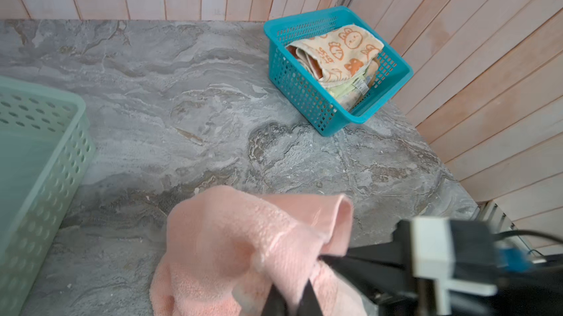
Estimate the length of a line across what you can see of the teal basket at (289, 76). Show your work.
Actual span ≈ 26.4 cm
Opposite edges: (287, 16), (375, 112)
Span in pixels = √((375 − 287)² + (112 − 16)²) = 130 px
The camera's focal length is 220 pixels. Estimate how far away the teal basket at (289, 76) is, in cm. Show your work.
Distance from the camera = focal length × actual span ÷ span in pixels = 220 × 26.4 ÷ 130 = 44.7 cm
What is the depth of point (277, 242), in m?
0.09
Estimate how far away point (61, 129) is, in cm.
27.9
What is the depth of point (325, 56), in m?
0.55
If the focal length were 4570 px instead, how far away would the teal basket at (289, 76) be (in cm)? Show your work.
Distance from the camera = focal length × actual span ÷ span in pixels = 4570 × 26.4 ÷ 130 = 928.1 cm
